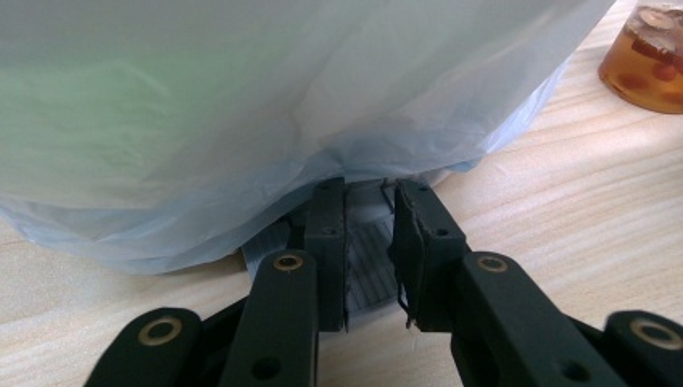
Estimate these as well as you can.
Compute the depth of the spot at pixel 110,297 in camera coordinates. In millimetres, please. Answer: 112 millimetres
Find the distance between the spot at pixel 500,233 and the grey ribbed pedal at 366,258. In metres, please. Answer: 0.058 metres
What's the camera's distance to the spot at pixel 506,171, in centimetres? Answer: 15.0 centimetres
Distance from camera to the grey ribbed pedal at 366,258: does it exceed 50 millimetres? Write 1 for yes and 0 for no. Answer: 1
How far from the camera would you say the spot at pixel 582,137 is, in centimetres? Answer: 16.4 centimetres
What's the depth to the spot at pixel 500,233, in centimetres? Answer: 13.0 centimetres
